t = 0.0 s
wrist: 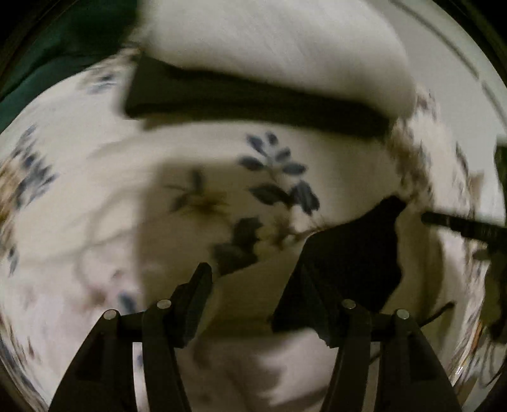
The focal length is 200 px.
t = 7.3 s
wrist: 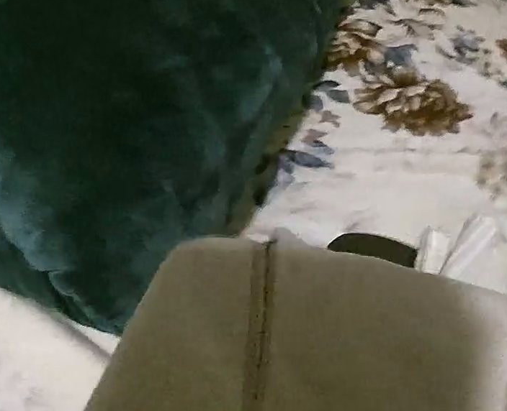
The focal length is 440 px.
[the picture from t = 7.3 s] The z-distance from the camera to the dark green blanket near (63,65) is 9.7 in.
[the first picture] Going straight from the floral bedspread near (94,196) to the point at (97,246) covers 1.7 in.
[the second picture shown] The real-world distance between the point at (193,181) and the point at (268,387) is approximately 6.5 in.
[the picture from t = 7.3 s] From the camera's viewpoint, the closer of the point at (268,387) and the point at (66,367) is the point at (268,387).
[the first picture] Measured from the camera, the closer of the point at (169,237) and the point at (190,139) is the point at (169,237).
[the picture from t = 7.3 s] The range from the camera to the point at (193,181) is 10.1 in.
